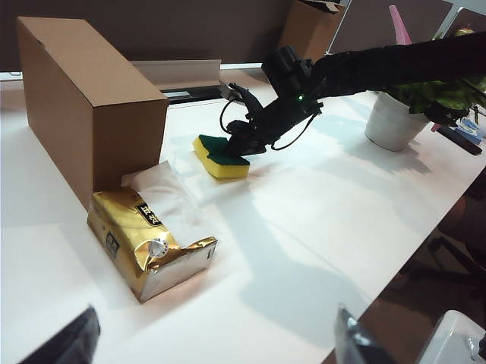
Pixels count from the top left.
Prompt: is the tissue pack at (144, 250) more right than the gripper fingers
Yes or no?
Response: No.

Prompt: is the box at (96, 113) more right than the gripper fingers
Yes or no?
Response: No.

Prompt: Teleop check — nudging the hand 0.4 metres forward, would it still be short of the tissue pack at (144, 250)? Yes or no?
Response: No.

Prompt: How far does the TCP still need to travel forward to reach the level of the box at (96, 113)? Give it in meters. No need to be exact.
Response: Approximately 0.29 metres.

